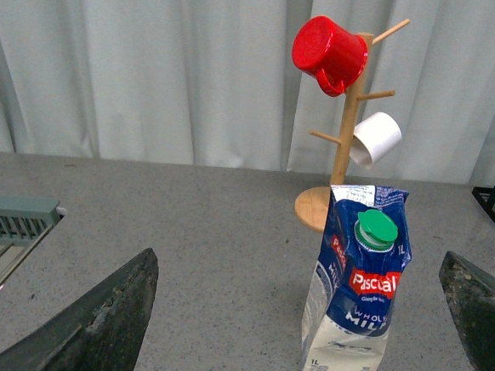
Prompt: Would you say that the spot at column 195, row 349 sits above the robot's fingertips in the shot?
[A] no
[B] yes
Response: [A] no

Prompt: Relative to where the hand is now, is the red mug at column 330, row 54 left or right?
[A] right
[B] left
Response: [A] right

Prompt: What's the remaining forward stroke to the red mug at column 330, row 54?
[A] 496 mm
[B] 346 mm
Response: [B] 346 mm

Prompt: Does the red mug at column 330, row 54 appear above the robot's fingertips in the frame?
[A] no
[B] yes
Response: [B] yes

